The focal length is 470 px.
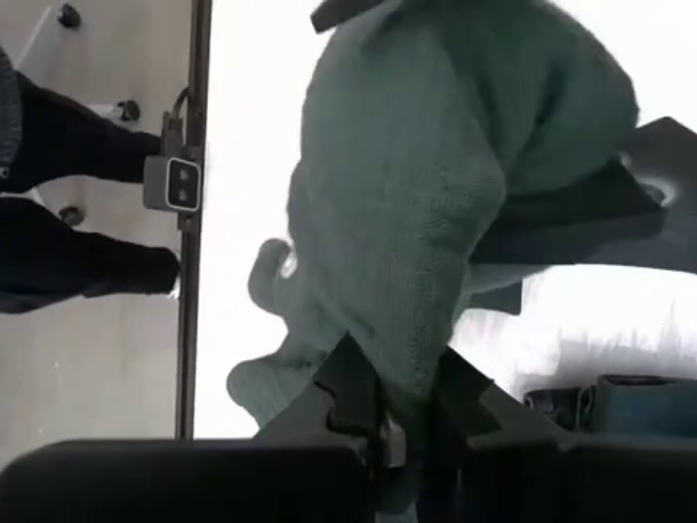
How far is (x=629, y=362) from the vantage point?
1.143 feet

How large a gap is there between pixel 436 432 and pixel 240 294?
369 millimetres

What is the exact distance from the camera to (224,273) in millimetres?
432

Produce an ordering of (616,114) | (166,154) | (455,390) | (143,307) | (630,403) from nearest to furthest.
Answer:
(455,390), (616,114), (630,403), (166,154), (143,307)

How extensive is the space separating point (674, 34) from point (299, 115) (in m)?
0.29

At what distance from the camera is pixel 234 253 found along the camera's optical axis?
430 millimetres

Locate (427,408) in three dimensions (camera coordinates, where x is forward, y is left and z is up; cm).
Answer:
(7.8, -1.3, -2.5)

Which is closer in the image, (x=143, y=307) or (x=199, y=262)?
(x=199, y=262)

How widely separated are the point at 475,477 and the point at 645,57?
38.9 cm

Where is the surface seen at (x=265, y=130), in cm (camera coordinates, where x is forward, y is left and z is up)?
(42.2, 7.5, 11.8)

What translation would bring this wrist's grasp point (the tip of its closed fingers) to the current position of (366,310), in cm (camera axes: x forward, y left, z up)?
(-1.9, 0.4, 1.0)

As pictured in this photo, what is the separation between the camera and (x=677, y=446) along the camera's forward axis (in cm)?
3.8

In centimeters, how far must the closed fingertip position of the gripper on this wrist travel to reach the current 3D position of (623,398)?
25.1

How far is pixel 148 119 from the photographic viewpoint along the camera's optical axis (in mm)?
1459

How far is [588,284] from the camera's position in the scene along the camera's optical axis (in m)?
0.35

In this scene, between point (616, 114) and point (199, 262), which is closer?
point (616, 114)

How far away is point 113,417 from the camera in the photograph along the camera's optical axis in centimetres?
146.7

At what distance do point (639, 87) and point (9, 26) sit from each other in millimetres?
1992

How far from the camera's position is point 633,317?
347 millimetres

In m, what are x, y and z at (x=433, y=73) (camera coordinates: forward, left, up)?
(0.093, -0.017, 0.037)

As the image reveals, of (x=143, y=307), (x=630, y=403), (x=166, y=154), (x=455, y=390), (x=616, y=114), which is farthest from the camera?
(x=143, y=307)

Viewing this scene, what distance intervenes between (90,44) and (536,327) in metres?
1.70

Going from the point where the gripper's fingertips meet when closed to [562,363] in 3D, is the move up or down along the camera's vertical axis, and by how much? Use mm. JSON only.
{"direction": "down", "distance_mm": 59}

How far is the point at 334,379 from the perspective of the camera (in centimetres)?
7.5

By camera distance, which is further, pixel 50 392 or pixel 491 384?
pixel 50 392

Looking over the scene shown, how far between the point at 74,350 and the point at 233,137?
54.92 inches

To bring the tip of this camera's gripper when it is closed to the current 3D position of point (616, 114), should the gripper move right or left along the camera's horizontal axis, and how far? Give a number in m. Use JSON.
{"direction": "right", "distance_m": 0.051}
